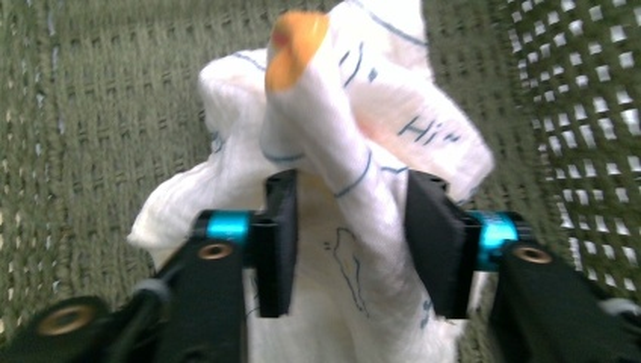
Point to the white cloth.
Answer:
[340,152]

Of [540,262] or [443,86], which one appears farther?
[443,86]

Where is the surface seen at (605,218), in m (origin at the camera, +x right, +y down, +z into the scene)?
(0.128, 0.017, 0.146)

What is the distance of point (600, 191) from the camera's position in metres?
0.15

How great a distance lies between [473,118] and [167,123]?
0.17 meters

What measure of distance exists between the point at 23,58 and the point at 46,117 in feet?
0.11

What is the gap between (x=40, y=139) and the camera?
0.17 m

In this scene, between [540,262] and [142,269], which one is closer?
[540,262]

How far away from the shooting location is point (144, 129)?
17.3 cm

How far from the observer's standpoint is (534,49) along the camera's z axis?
0.17 meters

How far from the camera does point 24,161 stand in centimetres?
16.1

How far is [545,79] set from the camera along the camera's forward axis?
165 millimetres

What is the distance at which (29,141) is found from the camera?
165 mm

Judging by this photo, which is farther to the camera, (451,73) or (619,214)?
(451,73)

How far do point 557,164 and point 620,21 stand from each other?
6.8 cm

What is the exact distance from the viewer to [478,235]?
0.07 m

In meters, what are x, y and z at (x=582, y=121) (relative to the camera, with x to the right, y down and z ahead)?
(0.119, -0.027, 0.147)

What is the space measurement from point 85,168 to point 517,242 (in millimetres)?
193
